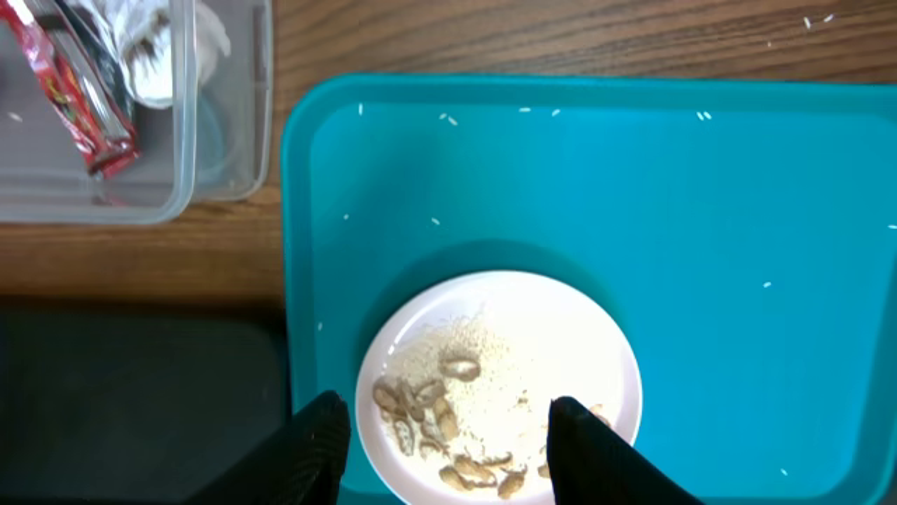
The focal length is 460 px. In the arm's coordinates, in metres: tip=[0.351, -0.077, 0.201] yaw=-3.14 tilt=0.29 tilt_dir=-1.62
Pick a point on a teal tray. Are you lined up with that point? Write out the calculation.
Teal tray: pixel (693, 195)
Spot straight below the gripper: (442, 253)
Offset right in the image ≈ 0.160 m
Offset up in the image ≈ 0.040 m
Image right, in the arm's axes = (cos(yaw), sin(yaw)) = (cos(-3.14), sin(-3.14)) = (-1.000, -0.002)
Image up, in the arm's axes = (-sin(yaw), cos(yaw)) = (0.002, -1.000)
Move = offset right × image right + offset up × image up = 0.160 × (-1.000, -0.002) + 0.040 × (0.002, -1.000) = (-0.160, -0.040) m
Target = tip + move = (0.351, -0.077) + (-0.160, -0.040) = (0.191, -0.117) m
Distance to move = √((-0.160)² + (-0.040)²) = 0.165 m
Lined up (within 0.02 m)? 0.165 ≥ 0.02, so no
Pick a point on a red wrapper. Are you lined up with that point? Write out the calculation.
Red wrapper: pixel (101, 128)
Spot straight below the gripper: (442, 253)
Offset right in the image ≈ -0.193 m
Offset up in the image ≈ 0.073 m
Image right, in the arm's axes = (cos(yaw), sin(yaw)) = (cos(-3.14), sin(-3.14)) = (-1.000, -0.002)
Image up, in the arm's axes = (-sin(yaw), cos(yaw)) = (0.002, -1.000)
Move = offset right × image right + offset up × image up = -0.193 × (-1.000, -0.002) + 0.073 × (0.002, -1.000) = (0.193, -0.073) m
Target = tip + move = (0.351, -0.077) + (0.193, -0.073) = (0.544, -0.150) m
Distance to move = √(0.193² + (-0.073)²) = 0.206 m
Lined up (within 0.02 m)? 0.206 ≥ 0.02, so no
